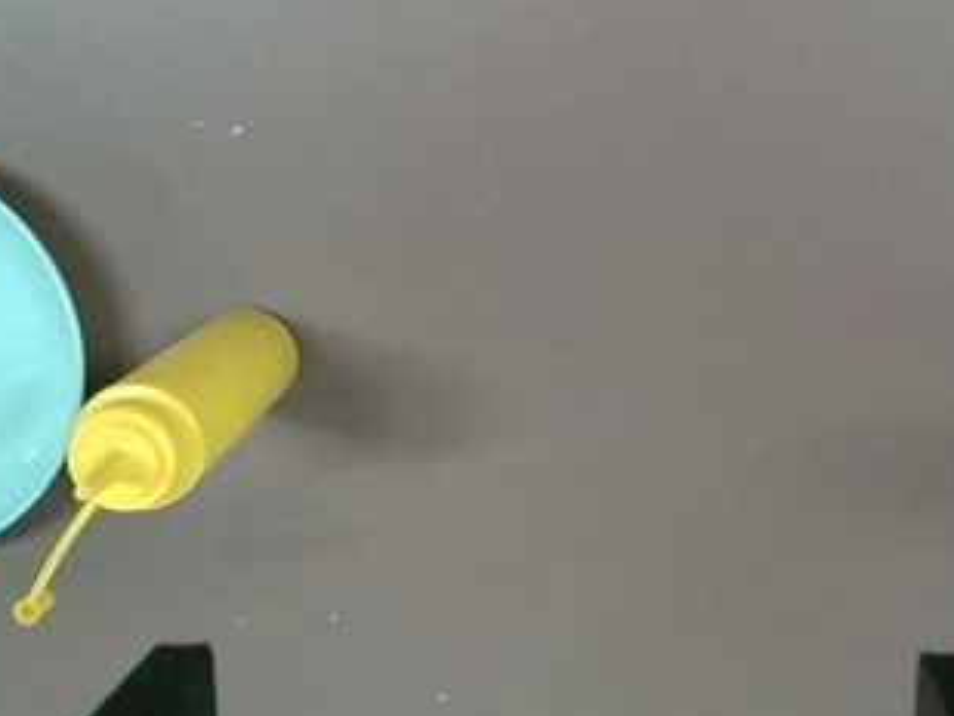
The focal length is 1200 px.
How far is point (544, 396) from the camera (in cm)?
56.4
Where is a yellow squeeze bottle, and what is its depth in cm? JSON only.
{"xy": [159, 427], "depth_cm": 41.7}
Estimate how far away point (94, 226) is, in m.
0.55
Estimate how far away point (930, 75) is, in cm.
54.2
